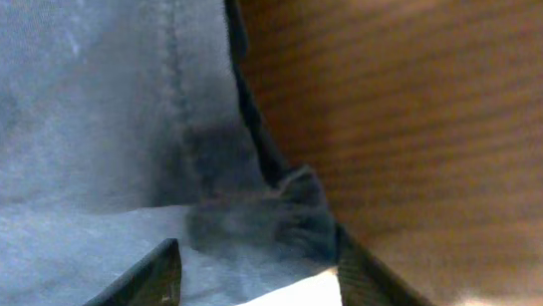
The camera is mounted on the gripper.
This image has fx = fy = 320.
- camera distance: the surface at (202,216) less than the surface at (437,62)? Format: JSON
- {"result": false}
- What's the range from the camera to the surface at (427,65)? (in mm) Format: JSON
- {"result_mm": 83}
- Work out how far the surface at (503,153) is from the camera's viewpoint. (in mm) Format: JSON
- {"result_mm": 81}
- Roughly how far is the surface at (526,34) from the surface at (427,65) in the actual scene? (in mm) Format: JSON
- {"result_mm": 21}
